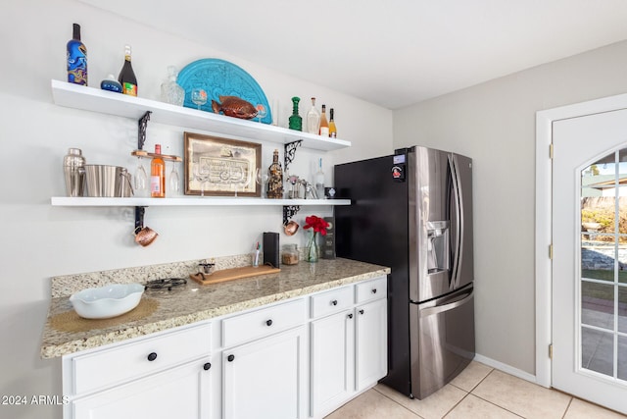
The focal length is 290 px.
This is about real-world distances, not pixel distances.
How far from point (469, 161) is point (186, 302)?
2.41m

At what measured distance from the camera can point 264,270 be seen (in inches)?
77.7

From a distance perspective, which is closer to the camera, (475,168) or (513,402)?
(513,402)

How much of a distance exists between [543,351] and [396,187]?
1.67 m

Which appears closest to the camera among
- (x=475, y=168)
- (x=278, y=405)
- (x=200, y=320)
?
(x=200, y=320)

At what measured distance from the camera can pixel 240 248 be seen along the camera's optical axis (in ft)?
6.85

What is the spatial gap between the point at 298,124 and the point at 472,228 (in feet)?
5.79

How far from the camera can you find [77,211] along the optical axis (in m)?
1.52

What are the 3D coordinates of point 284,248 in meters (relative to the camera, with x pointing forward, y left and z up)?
(2.28, 0.23, -0.31)

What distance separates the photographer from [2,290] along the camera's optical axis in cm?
134

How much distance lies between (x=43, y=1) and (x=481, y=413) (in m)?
3.42

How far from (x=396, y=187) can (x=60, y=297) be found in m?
2.05

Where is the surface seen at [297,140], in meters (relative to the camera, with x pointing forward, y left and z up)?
(2.20, 0.12, 0.52)

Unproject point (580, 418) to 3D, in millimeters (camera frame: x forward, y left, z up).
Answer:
(1857, -1699, -1328)

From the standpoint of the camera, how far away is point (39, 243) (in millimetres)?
1422

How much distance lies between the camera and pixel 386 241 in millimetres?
2193

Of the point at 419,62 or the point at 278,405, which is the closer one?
the point at 278,405

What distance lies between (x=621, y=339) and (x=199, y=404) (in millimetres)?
2590

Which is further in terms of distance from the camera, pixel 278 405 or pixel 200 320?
pixel 278 405

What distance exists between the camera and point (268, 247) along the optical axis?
6.93 ft

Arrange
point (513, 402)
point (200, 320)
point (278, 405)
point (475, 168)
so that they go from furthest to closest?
point (475, 168)
point (513, 402)
point (278, 405)
point (200, 320)

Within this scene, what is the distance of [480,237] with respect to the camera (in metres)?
2.55

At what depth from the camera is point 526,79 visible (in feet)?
7.47
